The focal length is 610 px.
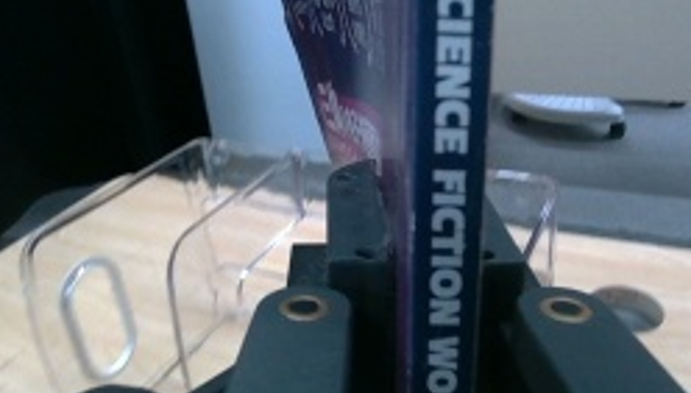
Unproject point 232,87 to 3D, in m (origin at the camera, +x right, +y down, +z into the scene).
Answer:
(-0.357, -0.346, 1.907)

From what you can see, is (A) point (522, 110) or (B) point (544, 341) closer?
(B) point (544, 341)

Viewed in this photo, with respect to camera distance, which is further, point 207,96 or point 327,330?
point 207,96

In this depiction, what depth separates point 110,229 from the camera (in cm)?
35.8

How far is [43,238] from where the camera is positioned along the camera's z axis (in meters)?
0.320

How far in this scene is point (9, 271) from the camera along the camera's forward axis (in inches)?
21.95

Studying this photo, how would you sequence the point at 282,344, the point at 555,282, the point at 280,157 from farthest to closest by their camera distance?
the point at 555,282
the point at 280,157
the point at 282,344

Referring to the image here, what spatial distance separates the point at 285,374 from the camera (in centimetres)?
6.2

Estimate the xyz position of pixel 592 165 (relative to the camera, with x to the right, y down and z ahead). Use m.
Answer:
(0.754, -0.095, 1.846)

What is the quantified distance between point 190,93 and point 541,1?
99.9 centimetres

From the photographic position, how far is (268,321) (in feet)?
0.235

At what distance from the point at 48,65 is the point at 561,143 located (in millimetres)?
1562

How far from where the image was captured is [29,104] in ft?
5.141

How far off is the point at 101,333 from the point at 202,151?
129 mm

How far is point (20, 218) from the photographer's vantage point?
1667 mm

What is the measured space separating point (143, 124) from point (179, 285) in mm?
1472

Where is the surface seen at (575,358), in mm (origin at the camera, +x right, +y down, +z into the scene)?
(24, 17, 65)

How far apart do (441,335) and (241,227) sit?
33.4 centimetres

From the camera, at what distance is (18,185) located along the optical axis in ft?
5.327

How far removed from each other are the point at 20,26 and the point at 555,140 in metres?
1.618

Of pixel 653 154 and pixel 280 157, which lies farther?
pixel 653 154

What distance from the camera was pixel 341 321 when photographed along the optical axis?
71 millimetres

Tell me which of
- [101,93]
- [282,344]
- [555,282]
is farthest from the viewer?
[101,93]
